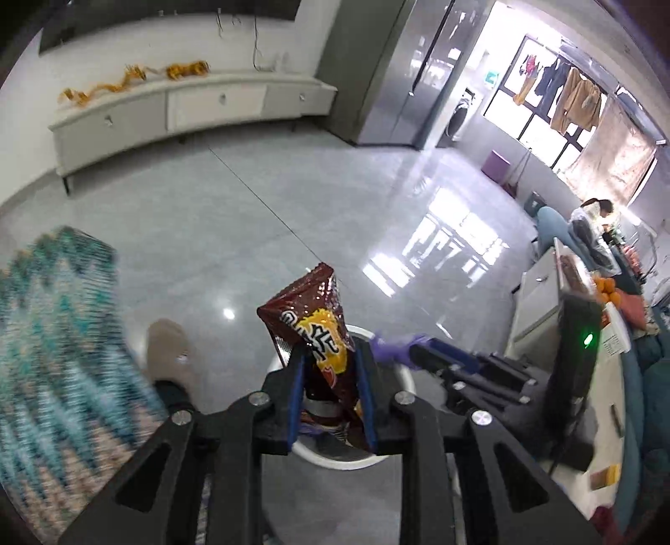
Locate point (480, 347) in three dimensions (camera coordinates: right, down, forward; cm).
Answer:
(60.6, 26.2, 89.4)

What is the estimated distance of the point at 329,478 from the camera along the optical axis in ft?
1.610

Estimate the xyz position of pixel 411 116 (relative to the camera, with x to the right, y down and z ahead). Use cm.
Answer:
(67.5, -140.3, 177.2)

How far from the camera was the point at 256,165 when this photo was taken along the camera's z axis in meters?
1.198

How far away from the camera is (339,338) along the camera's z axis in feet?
0.390

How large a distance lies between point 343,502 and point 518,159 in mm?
3818

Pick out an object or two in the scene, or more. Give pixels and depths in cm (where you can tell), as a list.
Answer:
- beige slipper (170,348): 48.2 cm
- dark red snack bag (310,310): 12.9 cm
- desk (540,285): 81.6 cm
- grey tiled floor (235,218): 91.7 cm
- teal zigzag rug (55,336)

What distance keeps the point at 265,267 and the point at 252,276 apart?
61 millimetres

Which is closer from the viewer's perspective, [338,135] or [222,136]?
[222,136]

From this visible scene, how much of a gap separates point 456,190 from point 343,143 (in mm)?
1004

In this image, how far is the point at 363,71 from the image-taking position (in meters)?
1.295

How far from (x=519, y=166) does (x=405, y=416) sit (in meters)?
3.787

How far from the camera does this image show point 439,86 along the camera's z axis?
5.308 ft

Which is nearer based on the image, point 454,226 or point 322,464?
point 322,464

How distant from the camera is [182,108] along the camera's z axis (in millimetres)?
934

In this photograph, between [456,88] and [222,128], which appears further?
[456,88]

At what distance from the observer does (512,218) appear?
6.900 ft

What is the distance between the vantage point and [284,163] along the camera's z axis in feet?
4.185
